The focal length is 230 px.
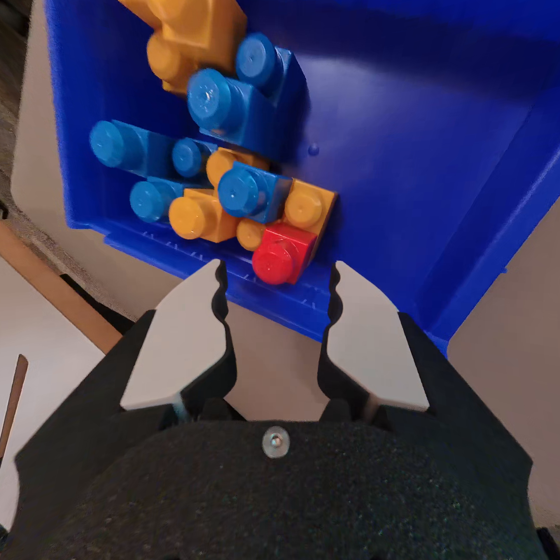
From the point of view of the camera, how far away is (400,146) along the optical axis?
18.1cm

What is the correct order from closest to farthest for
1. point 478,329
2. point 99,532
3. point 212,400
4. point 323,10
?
point 99,532 → point 212,400 → point 323,10 → point 478,329

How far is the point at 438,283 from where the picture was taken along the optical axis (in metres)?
0.185

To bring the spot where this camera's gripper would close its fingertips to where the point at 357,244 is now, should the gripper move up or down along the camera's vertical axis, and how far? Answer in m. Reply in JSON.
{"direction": "up", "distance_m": 0.023}

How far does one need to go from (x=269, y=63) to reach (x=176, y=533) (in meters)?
0.201

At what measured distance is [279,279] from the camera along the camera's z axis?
0.477ft

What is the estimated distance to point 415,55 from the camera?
16.2 centimetres

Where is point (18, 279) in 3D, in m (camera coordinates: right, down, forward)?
(-0.327, -0.001, 0.294)

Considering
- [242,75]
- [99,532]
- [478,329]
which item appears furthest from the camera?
[478,329]

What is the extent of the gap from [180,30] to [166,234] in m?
0.127

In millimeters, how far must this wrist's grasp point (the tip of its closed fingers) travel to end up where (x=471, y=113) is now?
172

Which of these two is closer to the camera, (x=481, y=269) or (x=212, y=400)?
(x=212, y=400)

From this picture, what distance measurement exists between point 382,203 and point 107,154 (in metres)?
0.204

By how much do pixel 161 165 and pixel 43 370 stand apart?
1.269ft

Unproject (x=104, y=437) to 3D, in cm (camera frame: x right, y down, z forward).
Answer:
(-3.9, 3.5, 5.2)

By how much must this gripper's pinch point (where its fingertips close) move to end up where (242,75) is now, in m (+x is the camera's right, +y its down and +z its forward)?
(-0.022, -0.119, 0.004)

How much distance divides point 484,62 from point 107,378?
0.860 feet

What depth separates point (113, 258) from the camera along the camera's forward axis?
320mm

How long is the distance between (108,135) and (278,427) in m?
0.190

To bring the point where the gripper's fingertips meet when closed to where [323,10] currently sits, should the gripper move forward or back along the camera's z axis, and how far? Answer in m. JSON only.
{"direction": "forward", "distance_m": 0.026}

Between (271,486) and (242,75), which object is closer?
(271,486)

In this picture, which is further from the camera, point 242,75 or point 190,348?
point 242,75

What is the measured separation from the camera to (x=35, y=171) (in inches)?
12.22

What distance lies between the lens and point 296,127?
19.9cm

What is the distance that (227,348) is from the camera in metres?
0.074

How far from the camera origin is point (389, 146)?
184 millimetres

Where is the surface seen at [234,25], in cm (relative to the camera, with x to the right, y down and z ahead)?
(-2.8, -15.6, 14.5)
